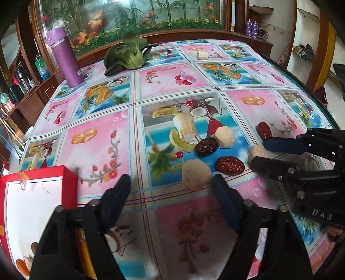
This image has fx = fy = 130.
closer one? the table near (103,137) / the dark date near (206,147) the dark date
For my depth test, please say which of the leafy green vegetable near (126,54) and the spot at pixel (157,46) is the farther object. the spot at pixel (157,46)
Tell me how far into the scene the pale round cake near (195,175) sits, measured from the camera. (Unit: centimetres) 11.3 centimetres
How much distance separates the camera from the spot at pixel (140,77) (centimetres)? 26.2 centimetres
